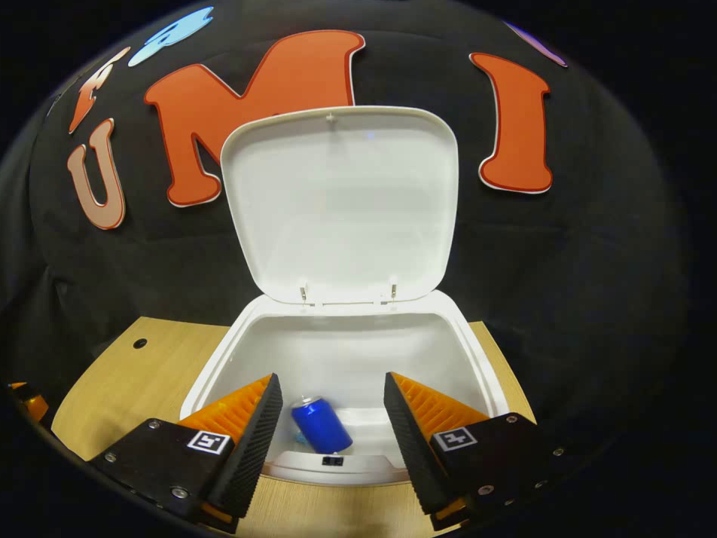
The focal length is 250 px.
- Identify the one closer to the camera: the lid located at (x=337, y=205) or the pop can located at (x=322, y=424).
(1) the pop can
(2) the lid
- 2
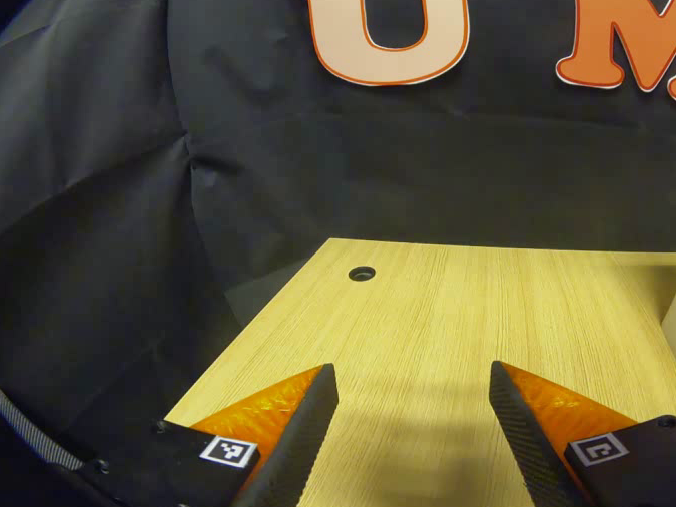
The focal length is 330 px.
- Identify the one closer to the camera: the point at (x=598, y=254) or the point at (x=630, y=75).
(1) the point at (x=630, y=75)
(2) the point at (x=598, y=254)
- 1
